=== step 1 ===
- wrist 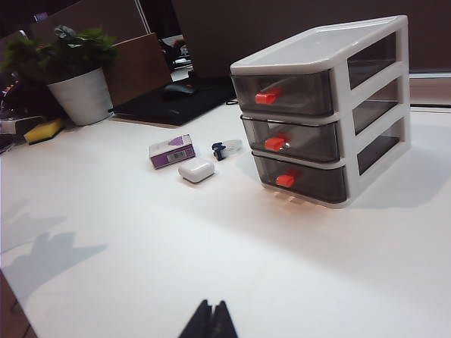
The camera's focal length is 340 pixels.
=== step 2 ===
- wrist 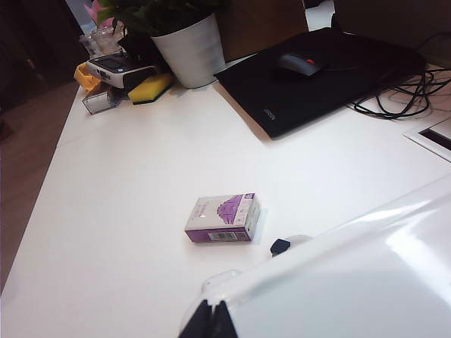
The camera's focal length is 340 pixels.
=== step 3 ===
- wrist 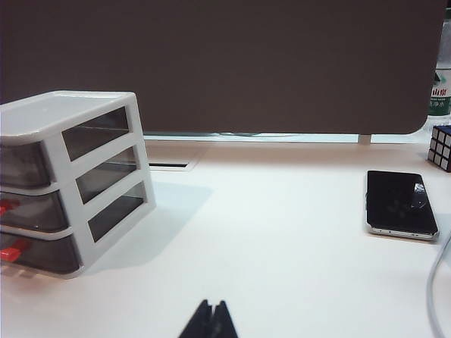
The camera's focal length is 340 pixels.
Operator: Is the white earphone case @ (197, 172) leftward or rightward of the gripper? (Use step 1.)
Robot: left
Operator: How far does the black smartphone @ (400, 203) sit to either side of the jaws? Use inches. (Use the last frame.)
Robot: right by 7.9 in
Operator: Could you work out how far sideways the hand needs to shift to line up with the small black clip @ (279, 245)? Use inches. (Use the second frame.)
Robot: right by 1.5 in
